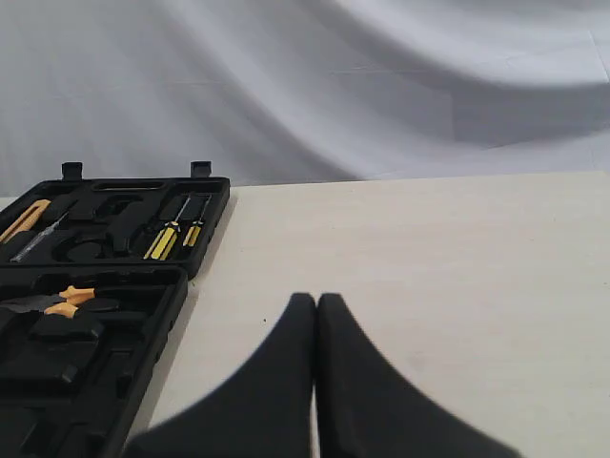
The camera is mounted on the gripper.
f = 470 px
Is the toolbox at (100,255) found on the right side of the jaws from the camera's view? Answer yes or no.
no
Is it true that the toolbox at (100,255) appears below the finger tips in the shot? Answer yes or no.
no
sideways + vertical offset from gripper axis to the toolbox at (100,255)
8.6 inches left, 6.0 inches down
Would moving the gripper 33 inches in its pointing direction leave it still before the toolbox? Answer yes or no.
no
